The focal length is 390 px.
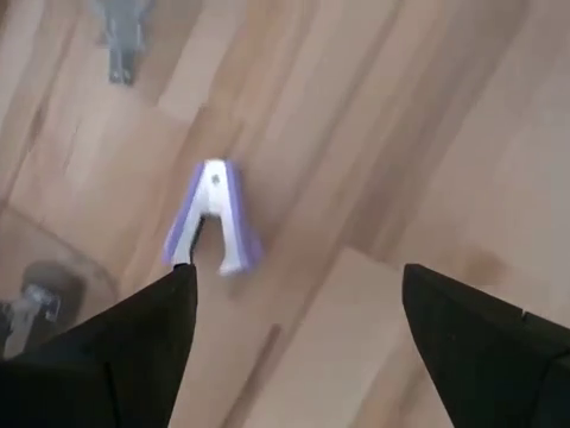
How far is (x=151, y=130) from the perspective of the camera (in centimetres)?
20.4

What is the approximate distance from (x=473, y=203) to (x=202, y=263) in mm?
133

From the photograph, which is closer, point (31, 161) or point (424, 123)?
point (424, 123)

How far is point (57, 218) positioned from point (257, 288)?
0.124 meters

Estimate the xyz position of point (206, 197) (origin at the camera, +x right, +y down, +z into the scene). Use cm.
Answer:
(-3.8, -0.8, 18.4)

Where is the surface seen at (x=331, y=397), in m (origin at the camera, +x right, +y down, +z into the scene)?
(0.023, 0.089, 0.187)

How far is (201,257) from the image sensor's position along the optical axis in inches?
7.83

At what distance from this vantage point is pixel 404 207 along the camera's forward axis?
0.180 metres

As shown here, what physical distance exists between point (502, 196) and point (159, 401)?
160 mm

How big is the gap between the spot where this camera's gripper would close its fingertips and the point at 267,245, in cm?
8.4

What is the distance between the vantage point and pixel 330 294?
0.186 metres

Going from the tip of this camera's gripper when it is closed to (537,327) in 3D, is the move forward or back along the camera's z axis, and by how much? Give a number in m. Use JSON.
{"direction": "back", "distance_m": 0.039}

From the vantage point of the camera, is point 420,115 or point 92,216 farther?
point 92,216

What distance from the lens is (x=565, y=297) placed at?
167 millimetres

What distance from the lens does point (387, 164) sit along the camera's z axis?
18.1cm

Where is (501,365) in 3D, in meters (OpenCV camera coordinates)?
(0.039, 0.027, 0.070)

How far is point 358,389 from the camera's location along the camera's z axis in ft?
0.604

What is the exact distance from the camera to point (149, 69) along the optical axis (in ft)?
0.668

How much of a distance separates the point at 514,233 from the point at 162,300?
156mm

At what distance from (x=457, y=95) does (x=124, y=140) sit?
0.554 ft

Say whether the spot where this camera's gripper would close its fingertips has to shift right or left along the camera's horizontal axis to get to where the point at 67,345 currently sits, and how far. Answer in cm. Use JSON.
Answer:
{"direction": "left", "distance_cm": 4.1}

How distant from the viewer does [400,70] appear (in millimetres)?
179

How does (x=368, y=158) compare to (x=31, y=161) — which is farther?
(x=31, y=161)

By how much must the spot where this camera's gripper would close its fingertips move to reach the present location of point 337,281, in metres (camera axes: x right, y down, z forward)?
(0.020, 0.012, 0.076)

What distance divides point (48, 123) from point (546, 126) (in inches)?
10.02
